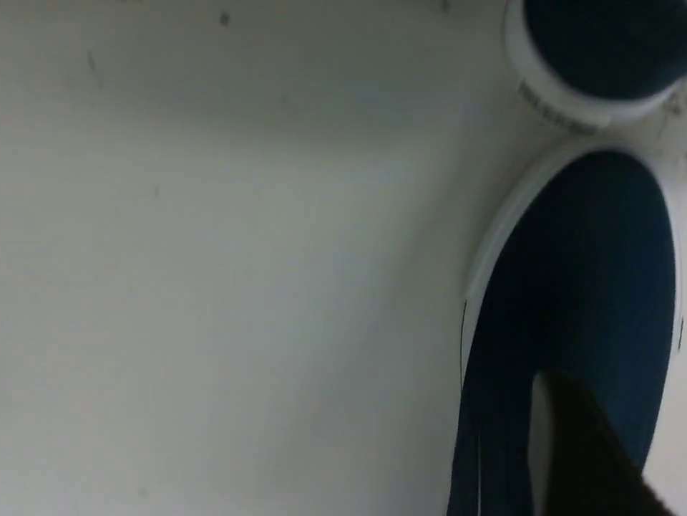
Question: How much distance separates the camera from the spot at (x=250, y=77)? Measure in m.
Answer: ~0.314 m

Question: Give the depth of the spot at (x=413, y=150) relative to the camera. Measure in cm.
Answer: ~31.7 cm

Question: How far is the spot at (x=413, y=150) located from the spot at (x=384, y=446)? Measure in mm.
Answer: ~146 mm

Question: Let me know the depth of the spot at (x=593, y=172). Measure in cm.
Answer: ~30.2 cm

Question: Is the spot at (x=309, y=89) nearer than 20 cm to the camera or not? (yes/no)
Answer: no

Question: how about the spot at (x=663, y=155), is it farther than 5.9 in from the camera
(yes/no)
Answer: yes

